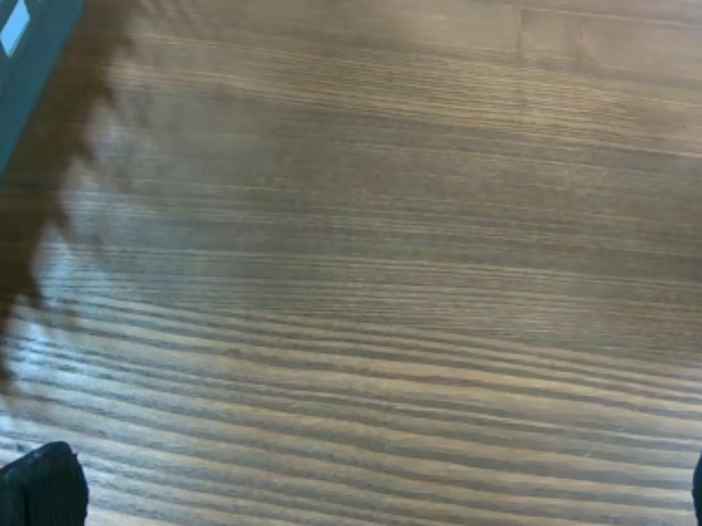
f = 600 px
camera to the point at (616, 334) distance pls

260 millimeters.

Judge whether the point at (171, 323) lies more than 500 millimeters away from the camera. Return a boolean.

False

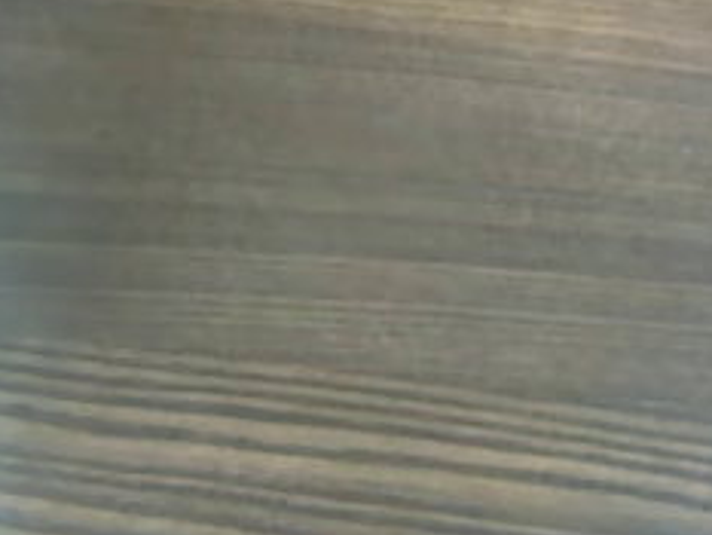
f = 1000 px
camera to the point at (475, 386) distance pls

263 millimeters.

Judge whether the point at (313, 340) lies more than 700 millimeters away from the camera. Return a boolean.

False

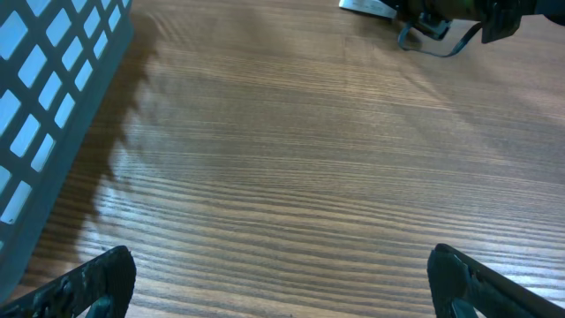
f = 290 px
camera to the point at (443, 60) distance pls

364 millimeters.

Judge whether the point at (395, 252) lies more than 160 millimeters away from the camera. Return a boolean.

True

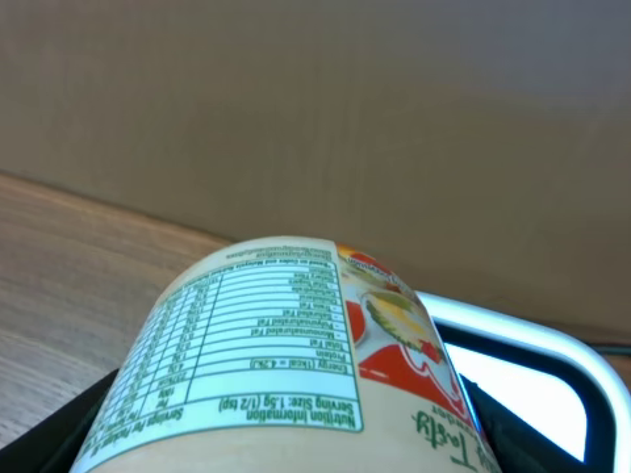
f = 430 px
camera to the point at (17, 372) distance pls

212 millimeters.

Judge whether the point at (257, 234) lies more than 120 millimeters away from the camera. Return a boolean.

True

